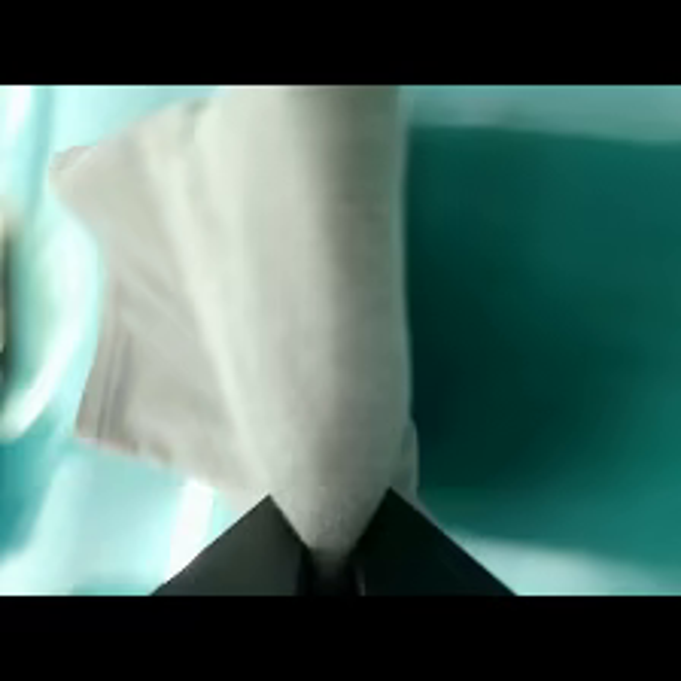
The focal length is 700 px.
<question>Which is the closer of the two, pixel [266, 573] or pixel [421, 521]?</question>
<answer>pixel [266, 573]</answer>
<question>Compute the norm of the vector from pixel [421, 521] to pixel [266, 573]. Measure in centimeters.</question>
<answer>3.7</answer>
